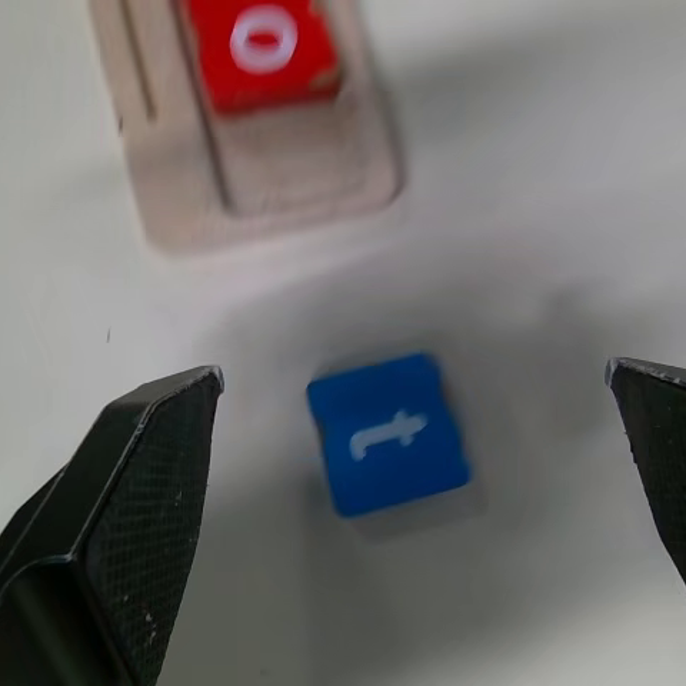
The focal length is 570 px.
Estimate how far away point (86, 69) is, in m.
0.155
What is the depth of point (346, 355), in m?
0.150
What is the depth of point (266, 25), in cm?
14.9
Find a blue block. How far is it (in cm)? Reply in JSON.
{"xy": [382, 415], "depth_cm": 13.8}
